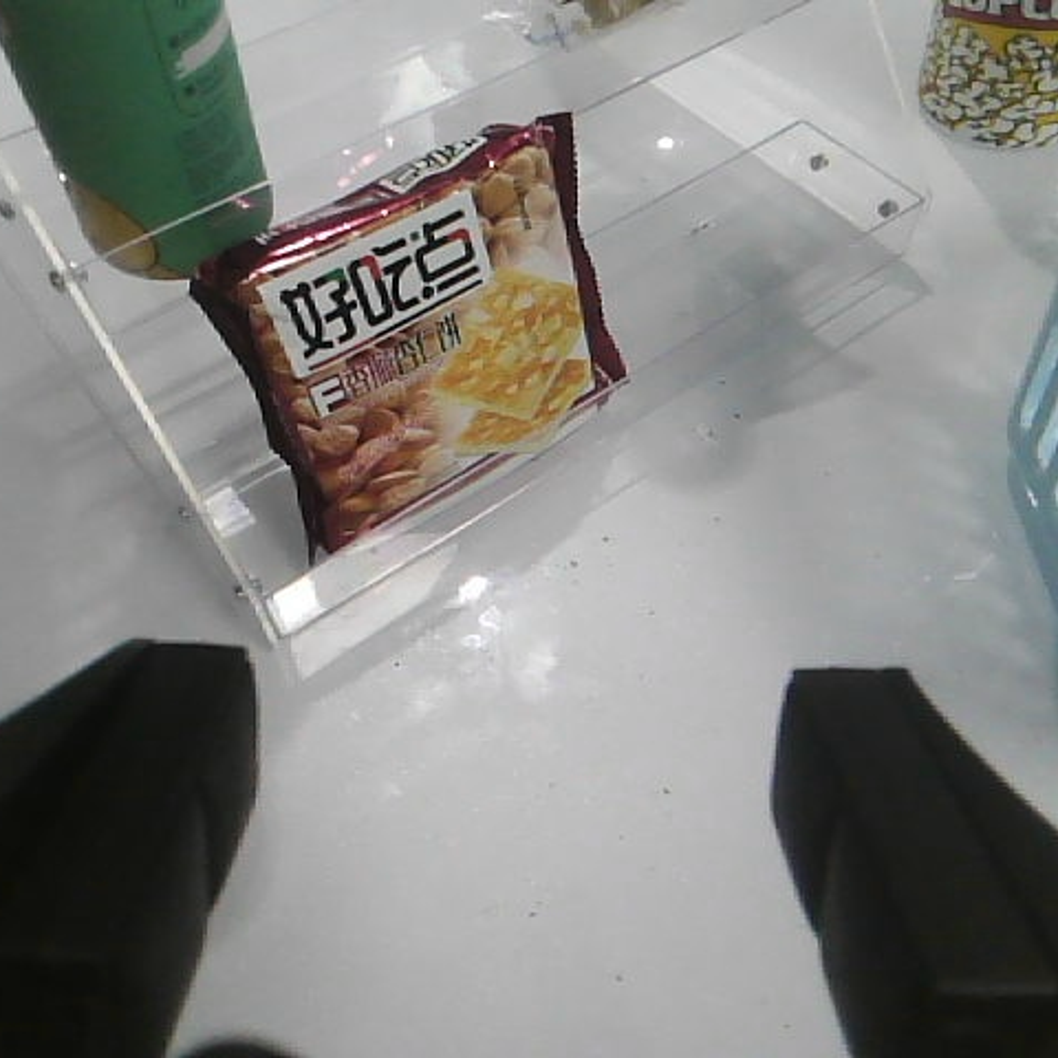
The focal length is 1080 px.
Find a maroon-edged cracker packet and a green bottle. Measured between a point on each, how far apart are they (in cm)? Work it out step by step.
Maroon-edged cracker packet: at (433, 331), depth ≈ 37.6 cm
Green bottle: at (137, 122), depth ≈ 32.4 cm
Gap in the image plane ≈ 9.9 cm
Depth gap = 37.6 - 32.4 = 5.2 cm
Total distance = √(gap in the image plane² + depth gap²) = √(9.9² + 5.2²) = 11.2 cm
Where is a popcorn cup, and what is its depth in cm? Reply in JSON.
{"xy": [995, 67], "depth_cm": 53.4}
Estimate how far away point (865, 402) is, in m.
0.47
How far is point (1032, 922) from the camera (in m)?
0.07
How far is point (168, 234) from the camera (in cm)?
35.2
